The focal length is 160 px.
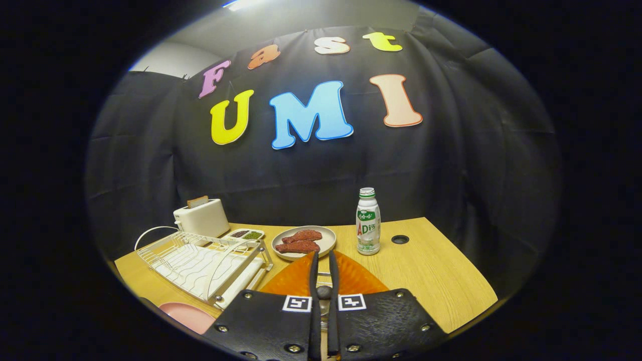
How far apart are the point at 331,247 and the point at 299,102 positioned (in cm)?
63.2

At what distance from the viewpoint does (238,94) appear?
0.640 meters

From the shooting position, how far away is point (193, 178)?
0.722m

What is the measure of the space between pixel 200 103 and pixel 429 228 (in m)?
1.411

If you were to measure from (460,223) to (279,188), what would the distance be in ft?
2.747

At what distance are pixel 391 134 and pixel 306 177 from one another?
381 mm

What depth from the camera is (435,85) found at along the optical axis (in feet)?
1.511

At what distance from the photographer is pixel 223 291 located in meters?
0.175

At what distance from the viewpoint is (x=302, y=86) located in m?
0.583

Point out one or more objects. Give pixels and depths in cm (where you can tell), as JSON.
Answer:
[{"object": "pink plate", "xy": [188, 316]}, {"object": "spoon", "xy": [324, 292]}, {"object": "orange basket", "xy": [301, 281], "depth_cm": 8.9}, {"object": "dish rack", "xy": [200, 263], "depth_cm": 32.9}]

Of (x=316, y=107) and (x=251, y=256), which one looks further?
(x=316, y=107)

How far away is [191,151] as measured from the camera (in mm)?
708

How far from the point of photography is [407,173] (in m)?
0.563

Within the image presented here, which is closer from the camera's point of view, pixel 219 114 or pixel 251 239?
pixel 251 239

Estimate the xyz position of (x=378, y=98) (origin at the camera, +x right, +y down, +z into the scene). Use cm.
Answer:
(20.9, -39.8, 53.3)

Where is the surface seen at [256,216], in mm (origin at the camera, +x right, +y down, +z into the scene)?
(-325, 158, 710)

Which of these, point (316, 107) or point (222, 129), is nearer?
point (316, 107)

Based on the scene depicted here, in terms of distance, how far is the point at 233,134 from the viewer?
669mm
